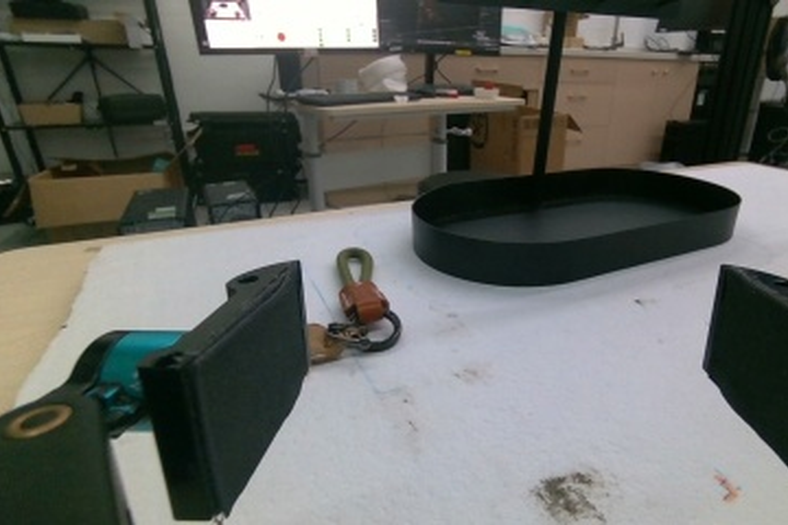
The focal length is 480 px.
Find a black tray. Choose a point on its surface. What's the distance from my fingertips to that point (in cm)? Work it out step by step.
Where the fingertips would meet: at (500, 294), depth ≈ 11.4 cm
Black tray: at (557, 228), depth ≈ 41.2 cm
Forward = object depth - fingertip depth = 41.2 - 11.4 = 29.8 cm
Right of the fingertips ≈ 7.4 cm
Down from the fingertips ≈ -3.7 cm
Straight-line distance = √(forward² + right² + down²) = √(29.8² + 7.4² + (-3.7)²) = 30.9 cm
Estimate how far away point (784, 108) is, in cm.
341.2
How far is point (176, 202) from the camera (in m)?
1.489
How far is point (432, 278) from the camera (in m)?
0.316
